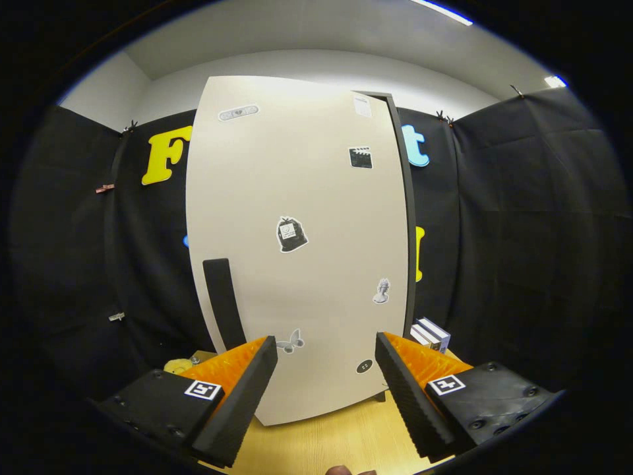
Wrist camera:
1. Work out how far the closed shoe cabinet door at (298, 251) is from the camera's viewpoint. Use a full sentence.
The distance between the camera and the closed shoe cabinet door at (298, 251) comes out to 25.3 cm.
2. How far is the spot at (263, 185) located from the closed shoe cabinet door at (298, 251)? Use a full sentence.
The distance from the spot at (263, 185) to the closed shoe cabinet door at (298, 251) is 9.8 cm.
3. How far from the spot at (166, 162) is the spot at (167, 117)? Use a full sentence.
In the real scene, the spot at (167, 117) and the spot at (166, 162) are separated by 32.0 cm, point to point.
4. Can you estimate how far the spot at (500, 241) is from the spot at (347, 265)? Use a full sentence.
Going straight from the spot at (347, 265) to the spot at (500, 241) covers 84.1 cm.
5. What depth does the camera see the spot at (347, 265) at? Use a full sentence.
The spot at (347, 265) lies at roughly 27.9 cm from the camera.
6. How far away from the viewer does the spot at (167, 117) sit? Use a full sentence.
Relative to the camera, the spot at (167, 117) sits at a depth of 70.2 cm.
7. Depth-wise, which is further back, the spot at (263, 185) or the spot at (166, 162)? Use a full sentence.
Of the spot at (263, 185) and the spot at (166, 162), the one farther from the camera is the spot at (166, 162).
